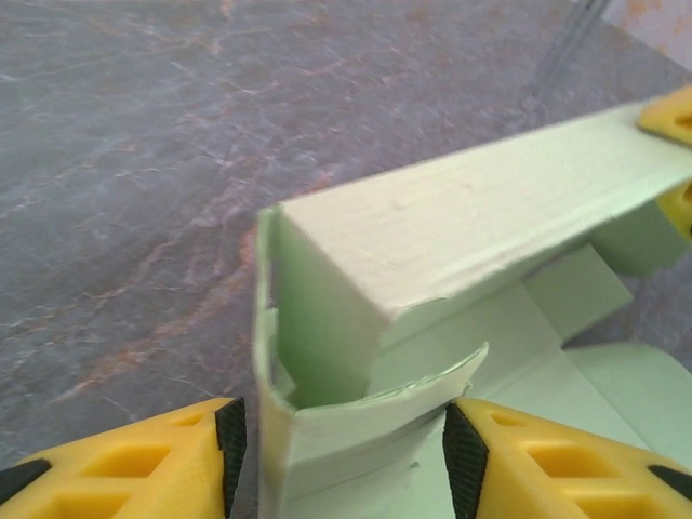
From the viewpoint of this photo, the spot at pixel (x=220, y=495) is 3 inches away.
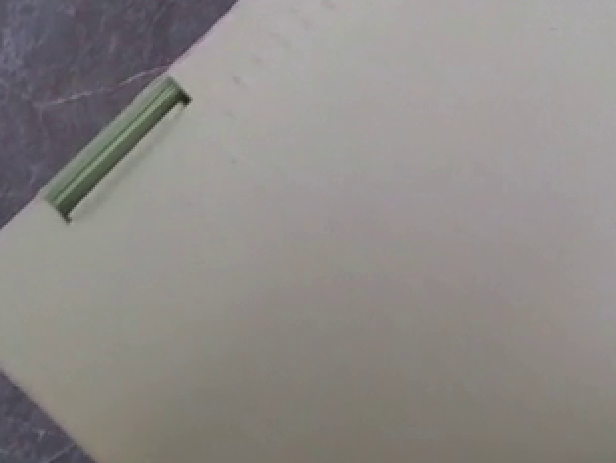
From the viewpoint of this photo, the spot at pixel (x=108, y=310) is 4 inches away.
